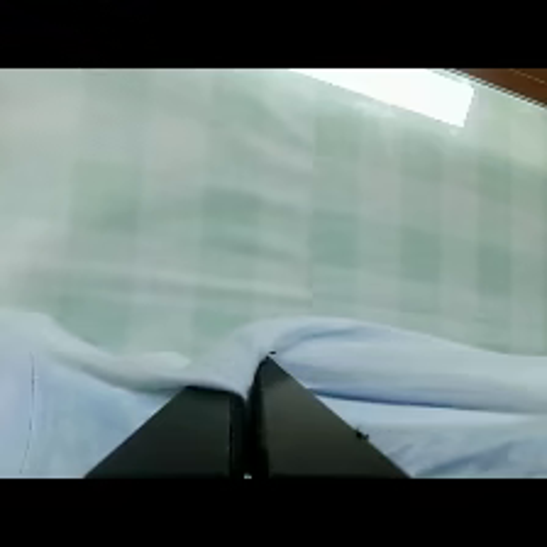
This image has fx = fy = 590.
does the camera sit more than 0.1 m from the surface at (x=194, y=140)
yes
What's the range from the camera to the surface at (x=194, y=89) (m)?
roughly 0.352 m
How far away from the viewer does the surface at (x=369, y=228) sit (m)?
roughly 0.400 m
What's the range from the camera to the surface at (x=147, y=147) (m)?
roughly 0.337 m
